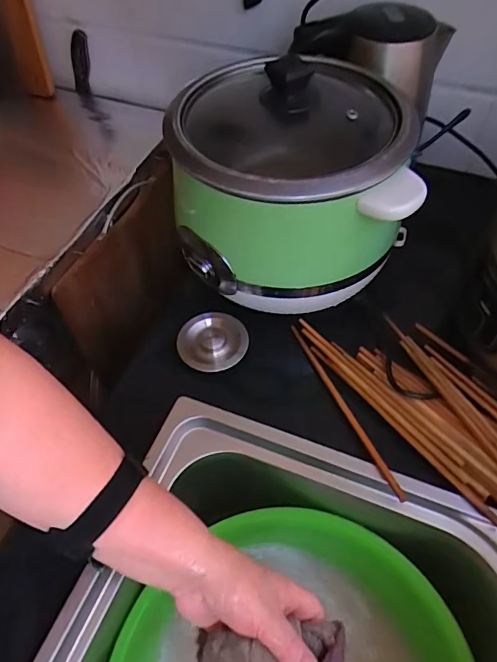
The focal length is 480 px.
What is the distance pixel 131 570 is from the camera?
0.354m

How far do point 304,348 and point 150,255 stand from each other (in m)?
0.365

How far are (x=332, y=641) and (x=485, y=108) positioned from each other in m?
0.691

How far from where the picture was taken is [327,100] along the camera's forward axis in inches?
19.47

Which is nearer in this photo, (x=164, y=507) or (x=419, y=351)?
(x=164, y=507)

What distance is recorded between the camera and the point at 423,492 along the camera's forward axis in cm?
47.2

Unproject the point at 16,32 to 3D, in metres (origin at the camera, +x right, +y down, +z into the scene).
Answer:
(-0.380, -0.489, 0.782)

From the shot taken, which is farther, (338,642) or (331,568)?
(331,568)

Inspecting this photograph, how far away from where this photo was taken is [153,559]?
0.345 m

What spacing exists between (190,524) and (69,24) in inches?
33.11

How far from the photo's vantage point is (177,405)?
1.723 ft

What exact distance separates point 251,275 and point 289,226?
10.1cm

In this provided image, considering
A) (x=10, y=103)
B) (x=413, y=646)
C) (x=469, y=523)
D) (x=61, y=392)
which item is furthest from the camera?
(x=10, y=103)

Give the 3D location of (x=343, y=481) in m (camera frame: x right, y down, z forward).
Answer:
(0.098, 0.154, 0.491)

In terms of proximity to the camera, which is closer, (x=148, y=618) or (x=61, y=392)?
(x=61, y=392)

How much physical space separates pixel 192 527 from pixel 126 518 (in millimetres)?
52

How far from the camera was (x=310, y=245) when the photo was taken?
0.495 m

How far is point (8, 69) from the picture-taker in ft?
2.848

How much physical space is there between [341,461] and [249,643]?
19.5 centimetres

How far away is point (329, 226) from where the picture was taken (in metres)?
0.470

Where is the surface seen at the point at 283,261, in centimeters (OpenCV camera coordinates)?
(3.8, -7.5, 52.2)

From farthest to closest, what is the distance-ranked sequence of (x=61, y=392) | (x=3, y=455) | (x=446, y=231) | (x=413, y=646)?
(x=446, y=231) → (x=413, y=646) → (x=61, y=392) → (x=3, y=455)

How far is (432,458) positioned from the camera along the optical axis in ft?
1.583
